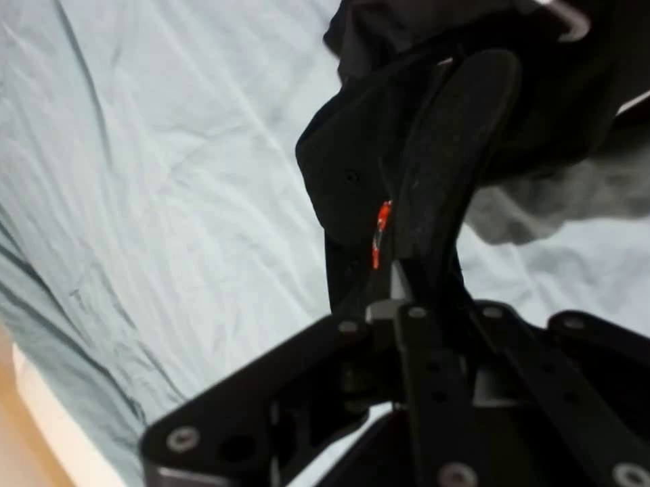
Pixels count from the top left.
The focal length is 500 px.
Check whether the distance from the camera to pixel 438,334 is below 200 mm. Yes.
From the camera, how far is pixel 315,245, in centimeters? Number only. 56.9
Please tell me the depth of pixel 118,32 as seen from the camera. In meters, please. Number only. 0.623
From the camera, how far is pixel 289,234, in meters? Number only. 0.589
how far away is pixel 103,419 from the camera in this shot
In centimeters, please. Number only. 123.9
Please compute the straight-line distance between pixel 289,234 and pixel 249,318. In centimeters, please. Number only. 19.6
